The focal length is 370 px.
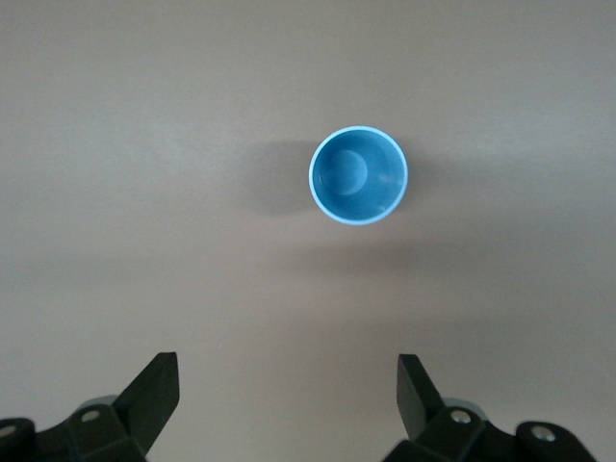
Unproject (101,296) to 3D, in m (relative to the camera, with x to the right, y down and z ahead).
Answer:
(-0.232, 0.069, 0.411)

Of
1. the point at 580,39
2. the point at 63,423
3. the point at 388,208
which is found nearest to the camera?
the point at 63,423

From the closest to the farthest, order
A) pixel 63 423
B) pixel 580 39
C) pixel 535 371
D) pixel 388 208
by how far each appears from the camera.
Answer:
pixel 63 423 < pixel 388 208 < pixel 580 39 < pixel 535 371

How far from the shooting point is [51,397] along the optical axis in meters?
0.432

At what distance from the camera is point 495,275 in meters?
0.416

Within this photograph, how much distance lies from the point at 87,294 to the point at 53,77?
0.227m

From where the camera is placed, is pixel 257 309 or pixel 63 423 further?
pixel 257 309

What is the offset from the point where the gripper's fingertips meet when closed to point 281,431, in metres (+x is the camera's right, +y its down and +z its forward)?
(-0.025, 0.174, 0.282)

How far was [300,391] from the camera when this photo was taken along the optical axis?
1.433 feet

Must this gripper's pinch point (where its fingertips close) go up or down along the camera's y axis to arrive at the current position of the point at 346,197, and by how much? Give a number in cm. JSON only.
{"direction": "up", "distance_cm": 10.1}

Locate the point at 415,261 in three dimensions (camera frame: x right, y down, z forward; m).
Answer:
(0.115, 0.029, 0.412)

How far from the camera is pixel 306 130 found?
15.11 inches

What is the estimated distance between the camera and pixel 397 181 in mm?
312

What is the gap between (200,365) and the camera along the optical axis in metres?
0.428

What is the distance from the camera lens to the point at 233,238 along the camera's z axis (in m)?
0.402

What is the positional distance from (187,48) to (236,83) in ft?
0.189

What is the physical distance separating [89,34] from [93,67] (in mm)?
31

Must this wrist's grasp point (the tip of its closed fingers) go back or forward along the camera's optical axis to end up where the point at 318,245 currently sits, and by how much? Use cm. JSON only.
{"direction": "forward", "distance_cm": 24.2}

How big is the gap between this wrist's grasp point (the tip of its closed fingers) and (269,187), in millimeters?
258

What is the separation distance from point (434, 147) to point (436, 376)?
264mm

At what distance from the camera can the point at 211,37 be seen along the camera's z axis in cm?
36.5

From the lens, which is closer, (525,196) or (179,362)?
(525,196)

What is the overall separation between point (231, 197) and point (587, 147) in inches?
15.02

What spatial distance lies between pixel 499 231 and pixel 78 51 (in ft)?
1.550

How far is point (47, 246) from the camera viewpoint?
1.311ft

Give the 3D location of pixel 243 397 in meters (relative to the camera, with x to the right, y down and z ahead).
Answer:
(-0.080, 0.192, 0.437)

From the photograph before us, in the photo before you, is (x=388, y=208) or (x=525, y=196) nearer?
(x=388, y=208)
